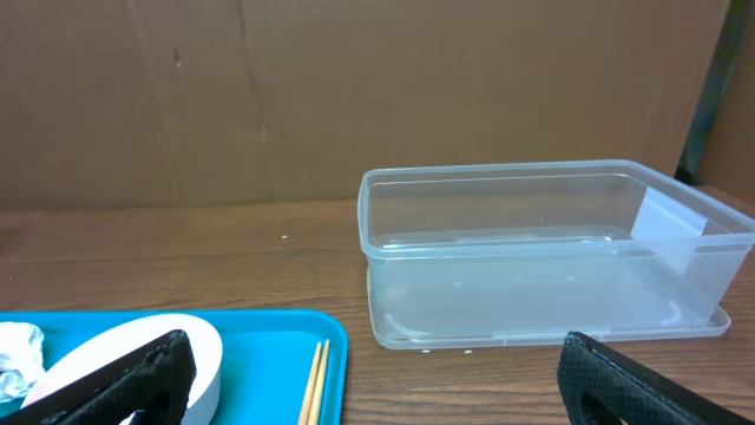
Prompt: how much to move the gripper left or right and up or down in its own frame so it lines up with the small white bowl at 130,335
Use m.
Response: You'd move 0.19 meters left and 0.14 meters down.

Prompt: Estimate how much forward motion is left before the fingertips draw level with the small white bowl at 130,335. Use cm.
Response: Approx. 16 centimeters.

